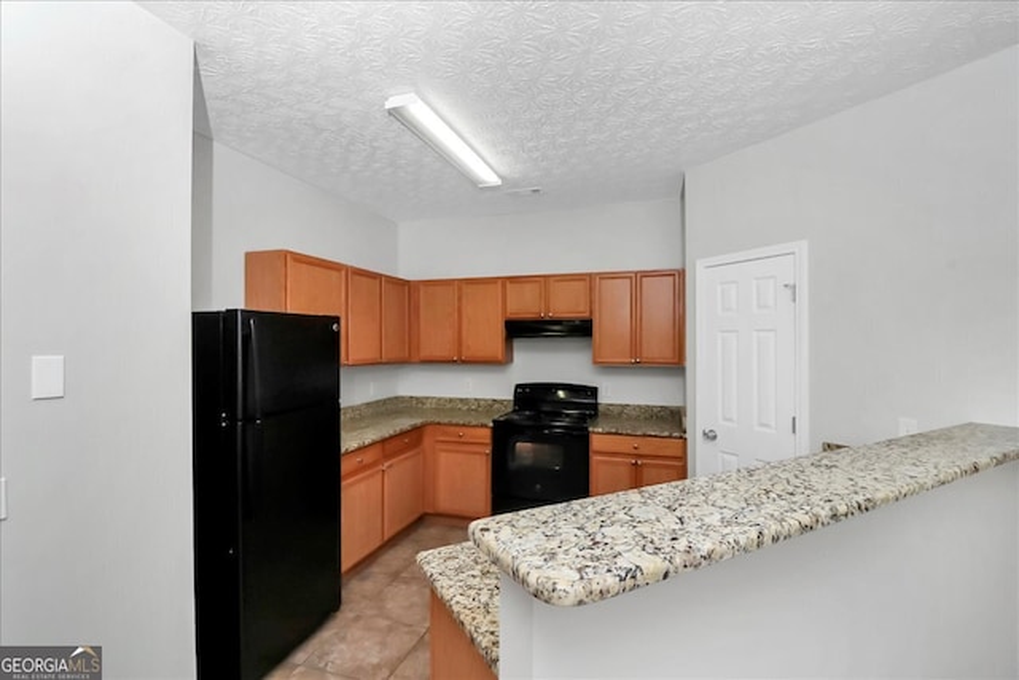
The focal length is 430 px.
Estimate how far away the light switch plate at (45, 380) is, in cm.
127.4
